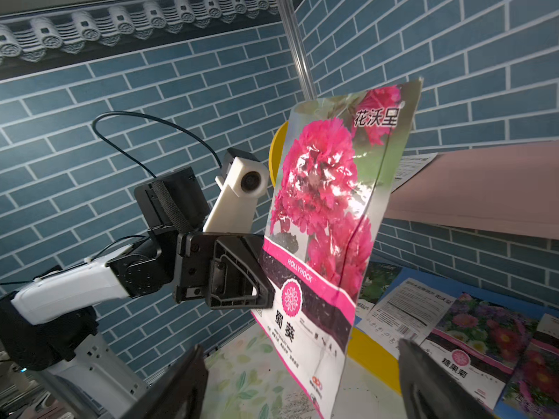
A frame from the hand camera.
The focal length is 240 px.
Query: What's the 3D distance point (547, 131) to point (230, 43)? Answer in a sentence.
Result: Point (547, 131) and point (230, 43) sit about 76.6 cm from each other.
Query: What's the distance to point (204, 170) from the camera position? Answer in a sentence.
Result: The distance between the lens and point (204, 170) is 74.8 cm.
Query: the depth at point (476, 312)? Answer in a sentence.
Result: The distance from the camera to point (476, 312) is 39.5 cm.
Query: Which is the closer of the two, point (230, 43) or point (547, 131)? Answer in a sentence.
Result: Between point (547, 131) and point (230, 43), the nearer to the camera turns out to be point (547, 131).
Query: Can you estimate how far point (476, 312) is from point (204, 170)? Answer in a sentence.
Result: The real-world distance between point (204, 170) and point (476, 312) is approximately 73.9 cm.
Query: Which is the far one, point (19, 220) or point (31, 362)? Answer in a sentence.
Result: Of point (19, 220) and point (31, 362), the one farther from the camera is point (19, 220).
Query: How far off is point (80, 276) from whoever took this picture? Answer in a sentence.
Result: The depth at point (80, 276) is 32.4 cm.
